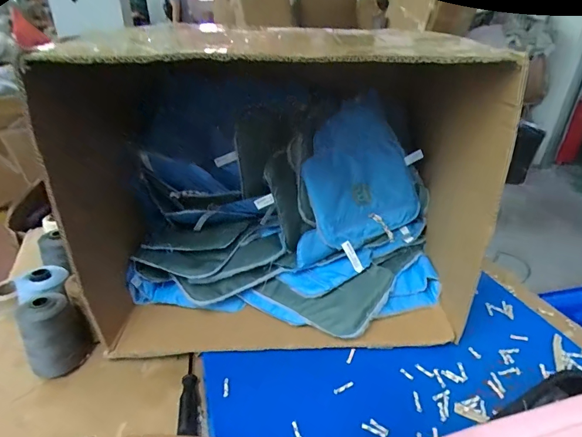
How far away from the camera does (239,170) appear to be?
2.266 feet

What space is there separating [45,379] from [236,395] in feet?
0.872

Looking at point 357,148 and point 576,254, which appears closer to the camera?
point 357,148

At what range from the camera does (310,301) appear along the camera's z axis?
62.5cm

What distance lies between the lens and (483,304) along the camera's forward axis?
0.664 meters

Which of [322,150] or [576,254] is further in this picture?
[576,254]

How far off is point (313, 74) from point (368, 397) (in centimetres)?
53.6

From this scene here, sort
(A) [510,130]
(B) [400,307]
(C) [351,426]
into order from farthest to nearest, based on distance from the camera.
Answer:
(B) [400,307]
(C) [351,426]
(A) [510,130]

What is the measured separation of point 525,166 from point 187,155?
2381 mm

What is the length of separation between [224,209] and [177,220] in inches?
3.48

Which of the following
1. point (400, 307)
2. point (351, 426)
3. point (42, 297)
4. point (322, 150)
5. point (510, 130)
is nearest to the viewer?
point (510, 130)

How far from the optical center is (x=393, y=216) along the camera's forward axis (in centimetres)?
72.3

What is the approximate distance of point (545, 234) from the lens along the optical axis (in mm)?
1794

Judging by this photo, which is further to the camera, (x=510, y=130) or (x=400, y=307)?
(x=400, y=307)

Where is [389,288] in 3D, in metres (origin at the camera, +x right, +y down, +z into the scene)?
(0.168, 0.118, 0.640)

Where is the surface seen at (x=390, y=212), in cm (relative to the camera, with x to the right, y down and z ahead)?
(19.0, -1.1, 72.2)

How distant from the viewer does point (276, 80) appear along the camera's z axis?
66.4 cm

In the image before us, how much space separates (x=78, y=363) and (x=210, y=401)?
215mm

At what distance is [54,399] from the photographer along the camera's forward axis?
0.544 m

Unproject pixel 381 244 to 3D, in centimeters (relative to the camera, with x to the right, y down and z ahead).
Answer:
(17.3, 4.8, 72.1)

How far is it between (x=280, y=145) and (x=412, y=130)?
11.15 inches

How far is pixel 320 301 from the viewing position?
2.037 ft

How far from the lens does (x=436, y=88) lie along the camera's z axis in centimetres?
74.1
